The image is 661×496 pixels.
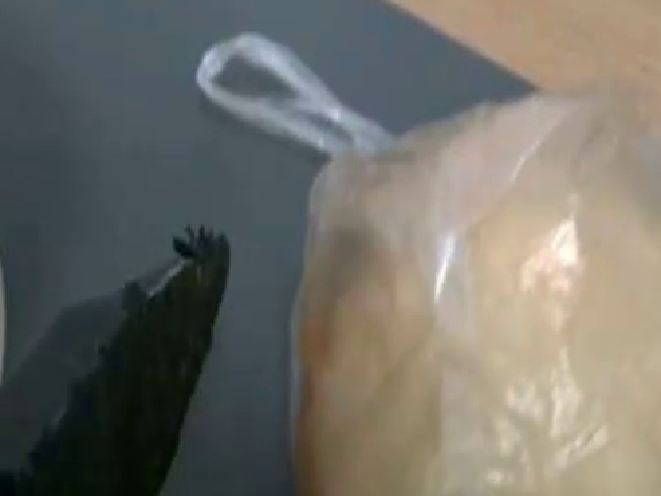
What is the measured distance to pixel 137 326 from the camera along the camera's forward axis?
0.10m

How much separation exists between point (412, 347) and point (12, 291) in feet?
0.40

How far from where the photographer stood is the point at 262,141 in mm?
199

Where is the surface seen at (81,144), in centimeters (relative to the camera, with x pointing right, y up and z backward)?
(-7.1, 2.3, -20.4)

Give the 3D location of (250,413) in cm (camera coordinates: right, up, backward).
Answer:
(-1.7, -2.8, -15.0)

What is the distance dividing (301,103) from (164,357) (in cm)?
11.1

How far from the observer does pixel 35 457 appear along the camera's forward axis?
81 millimetres

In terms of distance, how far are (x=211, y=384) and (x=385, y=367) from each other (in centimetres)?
7.0

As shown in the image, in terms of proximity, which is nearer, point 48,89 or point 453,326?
point 453,326

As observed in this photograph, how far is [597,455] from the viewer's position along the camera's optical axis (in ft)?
0.28

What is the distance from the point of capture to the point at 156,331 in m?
0.11

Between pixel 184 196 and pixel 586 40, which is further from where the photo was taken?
pixel 586 40

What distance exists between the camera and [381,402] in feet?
0.31

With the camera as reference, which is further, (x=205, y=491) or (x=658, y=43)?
(x=658, y=43)

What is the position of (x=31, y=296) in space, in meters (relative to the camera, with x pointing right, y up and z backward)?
(-0.072, -0.009, -0.174)

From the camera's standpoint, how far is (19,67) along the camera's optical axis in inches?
8.96

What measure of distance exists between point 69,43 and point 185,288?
0.470 ft

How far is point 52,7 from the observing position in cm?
24.6

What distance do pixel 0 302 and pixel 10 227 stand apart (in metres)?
0.03

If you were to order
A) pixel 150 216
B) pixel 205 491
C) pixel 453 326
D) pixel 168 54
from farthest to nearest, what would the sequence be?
1. pixel 168 54
2. pixel 150 216
3. pixel 205 491
4. pixel 453 326

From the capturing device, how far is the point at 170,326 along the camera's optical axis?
0.11m

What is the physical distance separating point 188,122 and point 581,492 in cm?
15.3

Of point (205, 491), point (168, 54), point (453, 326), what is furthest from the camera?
point (168, 54)
